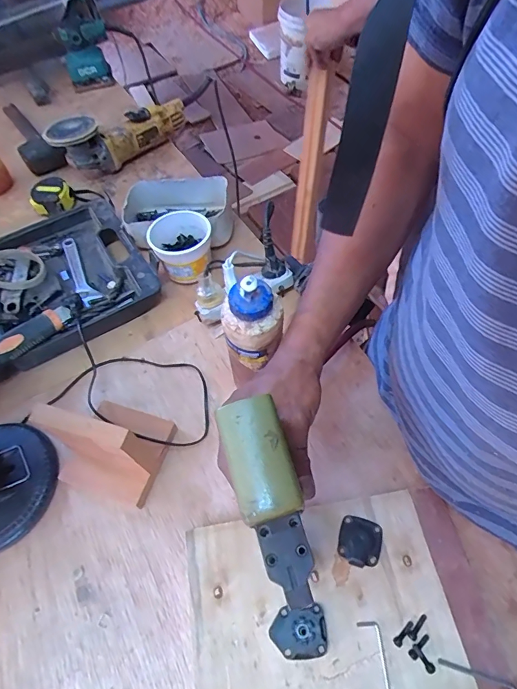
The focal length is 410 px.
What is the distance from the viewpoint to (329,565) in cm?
42.6

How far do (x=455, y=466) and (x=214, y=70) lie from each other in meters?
2.767

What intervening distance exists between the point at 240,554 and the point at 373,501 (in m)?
0.154

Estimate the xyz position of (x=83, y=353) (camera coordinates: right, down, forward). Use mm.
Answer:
(-249, 12, 589)

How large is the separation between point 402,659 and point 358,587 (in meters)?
0.065

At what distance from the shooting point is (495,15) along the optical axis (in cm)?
18.7

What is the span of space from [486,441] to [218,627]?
1.019 ft

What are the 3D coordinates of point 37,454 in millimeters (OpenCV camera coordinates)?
(-266, 132, 498)

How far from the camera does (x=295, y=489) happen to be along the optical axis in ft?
0.890

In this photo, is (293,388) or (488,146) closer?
(488,146)

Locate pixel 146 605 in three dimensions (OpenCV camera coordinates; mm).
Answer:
(-114, 264, 420)

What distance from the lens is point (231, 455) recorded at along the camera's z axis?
285 millimetres

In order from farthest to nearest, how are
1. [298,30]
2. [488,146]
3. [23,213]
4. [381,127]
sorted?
[298,30], [23,213], [381,127], [488,146]

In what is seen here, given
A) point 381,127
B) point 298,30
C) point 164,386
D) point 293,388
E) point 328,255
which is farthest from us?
point 298,30

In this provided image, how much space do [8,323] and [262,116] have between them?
2157mm

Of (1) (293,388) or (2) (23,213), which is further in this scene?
(2) (23,213)

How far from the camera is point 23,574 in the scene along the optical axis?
43.8 centimetres

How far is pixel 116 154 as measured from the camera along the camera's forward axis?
31.97 inches

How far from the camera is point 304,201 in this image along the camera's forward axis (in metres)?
1.110

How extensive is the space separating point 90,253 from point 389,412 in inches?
21.47

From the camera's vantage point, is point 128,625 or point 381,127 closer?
point 381,127

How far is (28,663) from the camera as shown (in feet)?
1.302

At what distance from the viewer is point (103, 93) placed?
1.078m
